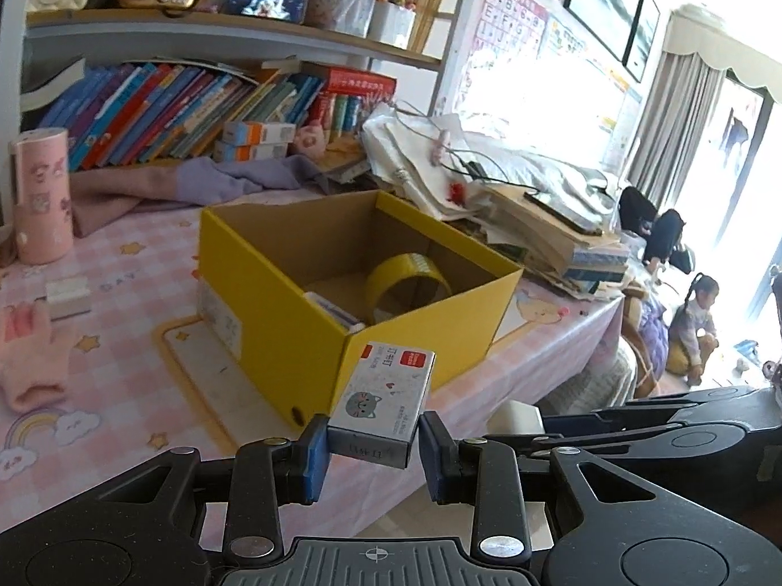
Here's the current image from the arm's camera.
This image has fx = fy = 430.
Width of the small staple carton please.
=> 0.029 metres.
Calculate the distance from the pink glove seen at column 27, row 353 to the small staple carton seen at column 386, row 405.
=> 0.348 metres.
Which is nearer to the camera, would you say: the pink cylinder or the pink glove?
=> The pink glove.
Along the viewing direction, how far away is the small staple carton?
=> 0.146 metres.
